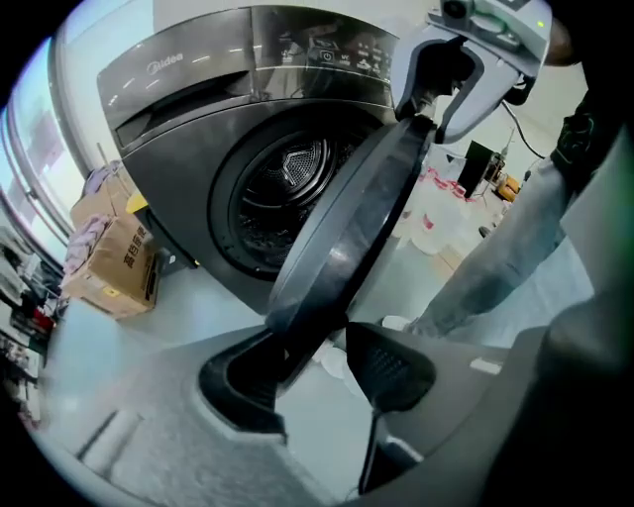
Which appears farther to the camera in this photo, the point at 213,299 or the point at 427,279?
the point at 427,279

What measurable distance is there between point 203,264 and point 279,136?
0.306 metres

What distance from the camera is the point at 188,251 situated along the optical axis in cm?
25.2

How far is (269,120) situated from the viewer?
15.4 cm

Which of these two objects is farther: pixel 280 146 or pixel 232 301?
pixel 232 301

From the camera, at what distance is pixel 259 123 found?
151mm

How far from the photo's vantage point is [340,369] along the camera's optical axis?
0.511 metres

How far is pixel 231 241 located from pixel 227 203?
0.093 meters

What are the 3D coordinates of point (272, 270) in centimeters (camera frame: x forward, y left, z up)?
(43.2, 13.1, -5.6)

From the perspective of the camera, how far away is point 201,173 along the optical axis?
6.57 inches

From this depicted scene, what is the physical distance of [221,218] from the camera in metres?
0.243

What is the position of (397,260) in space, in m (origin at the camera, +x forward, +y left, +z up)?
(0.847, -0.490, -0.054)

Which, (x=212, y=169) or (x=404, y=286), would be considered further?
(x=404, y=286)

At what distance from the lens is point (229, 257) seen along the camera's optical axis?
1.065ft

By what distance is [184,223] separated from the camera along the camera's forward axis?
0.683 ft

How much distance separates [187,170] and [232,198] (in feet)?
0.275

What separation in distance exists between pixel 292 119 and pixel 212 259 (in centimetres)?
31.3

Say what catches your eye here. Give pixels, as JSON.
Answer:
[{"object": "cardboard box", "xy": [114, 262]}, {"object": "door", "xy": [347, 229]}, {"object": "drum", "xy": [288, 189]}]
